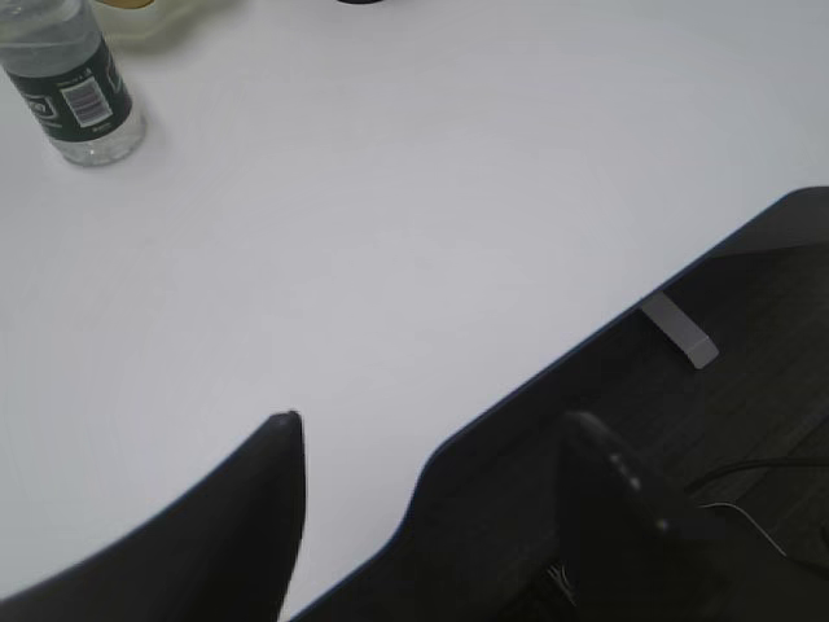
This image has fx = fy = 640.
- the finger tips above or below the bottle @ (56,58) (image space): below
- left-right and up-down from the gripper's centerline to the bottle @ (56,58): left 7.8 in; up 2.6 in
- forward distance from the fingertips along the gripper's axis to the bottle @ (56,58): 10.5 in
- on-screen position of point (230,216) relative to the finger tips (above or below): above
